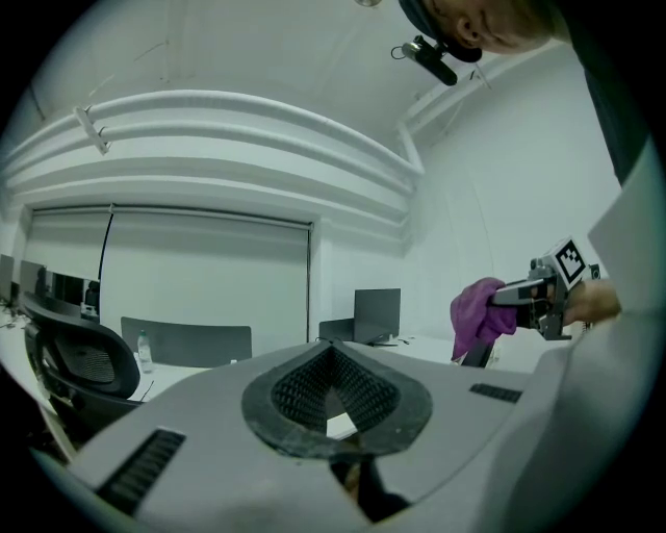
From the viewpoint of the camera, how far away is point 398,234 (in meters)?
1.66

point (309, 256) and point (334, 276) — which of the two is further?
point (309, 256)

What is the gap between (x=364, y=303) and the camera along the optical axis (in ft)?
3.18

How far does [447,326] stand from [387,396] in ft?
5.34

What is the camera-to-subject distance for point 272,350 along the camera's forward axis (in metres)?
1.06

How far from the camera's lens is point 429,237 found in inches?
57.85

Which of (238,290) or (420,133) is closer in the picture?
(238,290)

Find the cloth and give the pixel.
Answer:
[478, 311]

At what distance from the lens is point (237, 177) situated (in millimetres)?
931

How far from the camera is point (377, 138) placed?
163.1 centimetres

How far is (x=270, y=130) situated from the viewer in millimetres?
1022

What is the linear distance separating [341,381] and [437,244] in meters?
1.70

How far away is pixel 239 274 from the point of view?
3.410ft

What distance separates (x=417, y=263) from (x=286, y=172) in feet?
4.91

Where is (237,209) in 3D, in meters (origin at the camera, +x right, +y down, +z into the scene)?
(-0.701, -0.410, 1.029)

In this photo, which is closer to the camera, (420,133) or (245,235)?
(245,235)

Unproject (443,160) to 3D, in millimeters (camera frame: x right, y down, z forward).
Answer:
(1245, -1161, 1336)

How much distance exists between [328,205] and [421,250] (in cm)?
107.8
